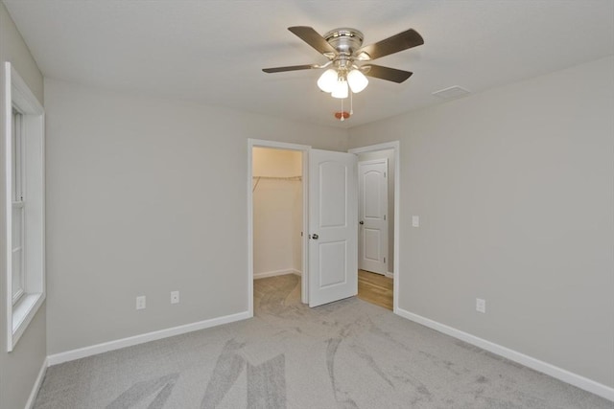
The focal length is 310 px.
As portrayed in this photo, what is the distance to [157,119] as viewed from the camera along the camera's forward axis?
9.87 ft

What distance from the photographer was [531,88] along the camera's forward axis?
2.52 metres

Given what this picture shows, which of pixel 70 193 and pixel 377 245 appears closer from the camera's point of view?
pixel 70 193

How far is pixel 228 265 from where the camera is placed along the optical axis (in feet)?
11.3

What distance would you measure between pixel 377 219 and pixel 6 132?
4.95 m

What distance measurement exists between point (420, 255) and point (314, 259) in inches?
49.6

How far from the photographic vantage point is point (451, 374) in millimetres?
2402

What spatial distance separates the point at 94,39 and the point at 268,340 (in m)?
2.72

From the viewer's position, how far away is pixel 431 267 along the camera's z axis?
10.9 ft

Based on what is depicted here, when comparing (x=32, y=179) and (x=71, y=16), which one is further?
(x=32, y=179)

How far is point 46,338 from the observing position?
2.54 meters

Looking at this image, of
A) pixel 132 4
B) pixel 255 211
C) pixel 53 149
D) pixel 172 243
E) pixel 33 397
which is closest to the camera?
pixel 132 4

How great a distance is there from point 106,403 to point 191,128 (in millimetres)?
2382

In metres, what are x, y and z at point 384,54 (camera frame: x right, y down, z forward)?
(0.39, -0.77, 1.59)

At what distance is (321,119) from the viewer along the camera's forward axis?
3.83m

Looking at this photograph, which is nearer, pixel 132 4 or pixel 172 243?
pixel 132 4

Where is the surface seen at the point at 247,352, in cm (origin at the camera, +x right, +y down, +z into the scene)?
(-53, 130, 273)

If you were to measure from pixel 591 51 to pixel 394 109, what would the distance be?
5.39 feet

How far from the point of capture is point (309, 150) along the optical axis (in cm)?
388

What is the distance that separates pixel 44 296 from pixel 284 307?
7.64 ft

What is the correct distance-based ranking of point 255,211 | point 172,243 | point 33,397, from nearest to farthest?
point 33,397
point 172,243
point 255,211

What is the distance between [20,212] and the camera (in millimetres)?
2301

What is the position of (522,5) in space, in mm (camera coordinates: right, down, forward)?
(1095, -1014, 1584)
